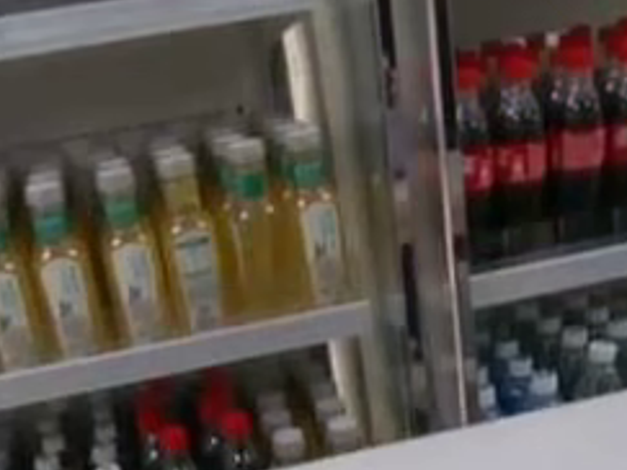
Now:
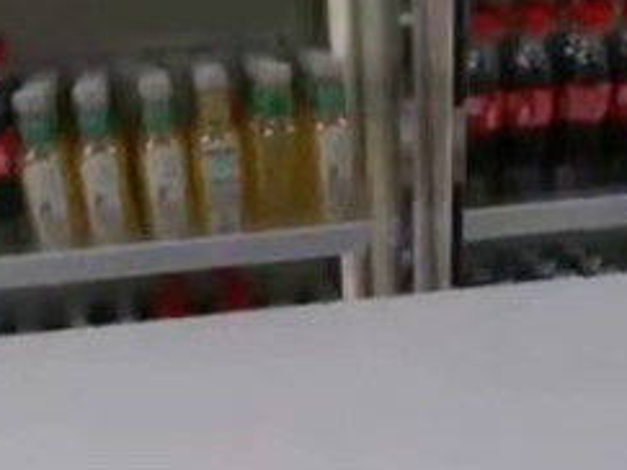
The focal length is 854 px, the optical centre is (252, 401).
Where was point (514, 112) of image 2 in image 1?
[507, 167]
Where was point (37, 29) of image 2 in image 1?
out of view
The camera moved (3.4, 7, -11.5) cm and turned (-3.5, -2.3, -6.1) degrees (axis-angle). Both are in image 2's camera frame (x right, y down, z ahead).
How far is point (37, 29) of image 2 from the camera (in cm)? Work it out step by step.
Same point in image 1: out of view, so can't triangulate
Depth by eye ≈ 128.2 cm
